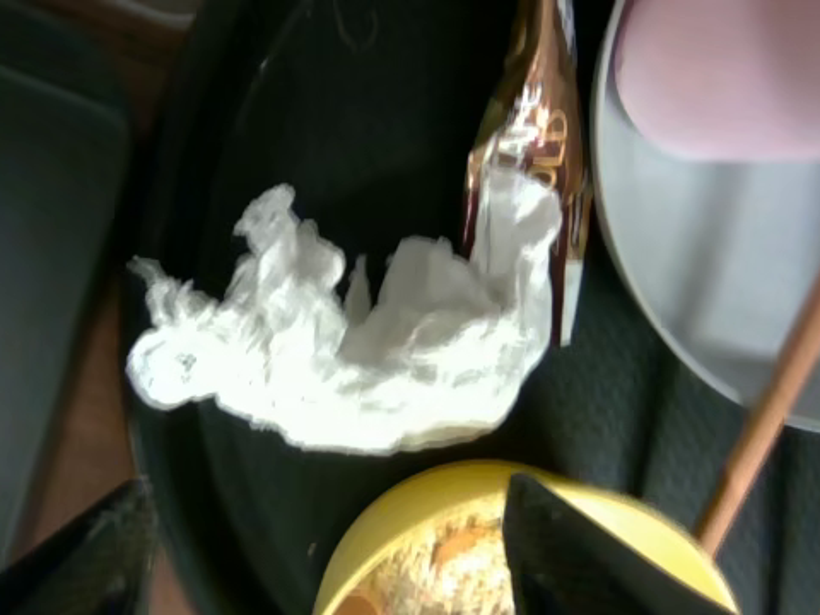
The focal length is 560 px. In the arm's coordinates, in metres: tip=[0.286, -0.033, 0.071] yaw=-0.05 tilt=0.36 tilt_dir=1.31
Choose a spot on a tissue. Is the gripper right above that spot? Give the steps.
Tissue: at (380, 378)
Spot straight below the gripper: (318, 428)
Error right in the picture ≈ 0.014 m
Error up in the picture ≈ 0.014 m
Picture right, in the arm's axes = (cos(yaw), sin(yaw)) = (cos(-0.05), sin(-0.05)) = (0.999, -0.050)
Picture up, in the arm's axes = (-sin(yaw), cos(yaw)) = (0.050, 0.999)
Move = error right × picture right + error up × picture up = 0.014 × (0.999, -0.050) + 0.014 × (0.050, 0.999) = (0.015, 0.013) m
Goal = tip + move = (0.286, -0.033) + (0.015, 0.013) = (0.301, -0.020) m
Distance to move = √(0.015² + 0.013²) = 0.01985 m
Lined up (within 0.02 m)? 0.01985 < 0.02, so yes
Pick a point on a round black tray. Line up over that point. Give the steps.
Round black tray: at (330, 94)
Spot straight below the gripper: (318, 428)
Error right in the picture ≈ 0.006 m
Error up in the picture ≈ 0.089 m
Picture right, in the arm's axes = (cos(yaw), sin(yaw)) = (cos(-0.05), sin(-0.05)) = (0.999, -0.050)
Picture up, in the arm's axes = (-sin(yaw), cos(yaw)) = (0.050, 0.999)
Move = error right × picture right + error up × picture up = 0.006 × (0.999, -0.050) + 0.089 × (0.050, 0.999) = (0.010, 0.089) m
Goal = tip + move = (0.286, -0.033) + (0.010, 0.089) = (0.296, 0.056) m
Distance to move = √(0.010² + 0.089²) = 0.090 m
Lined up before the move (within 0.02 m)? 0.090 ≥ 0.02, so no
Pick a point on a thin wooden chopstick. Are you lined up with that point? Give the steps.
Thin wooden chopstick: at (749, 450)
Spot straight below the gripper: (318, 428)
Error right in the picture ≈ 0.136 m
Error up in the picture ≈ -0.017 m
Picture right, in the arm's axes = (cos(yaw), sin(yaw)) = (cos(-0.05), sin(-0.05)) = (0.999, -0.050)
Picture up, in the arm's axes = (-sin(yaw), cos(yaw)) = (0.050, 0.999)
Move = error right × picture right + error up × picture up = 0.136 × (0.999, -0.050) + (-0.017) × (0.050, 0.999) = (0.135, -0.024) m
Goal = tip + move = (0.286, -0.033) + (0.135, -0.024) = (0.421, -0.057) m
Distance to move = √(0.135² + (-0.024)²) = 0.137 m
Lined up (within 0.02 m)? 0.137 ≥ 0.02, so no
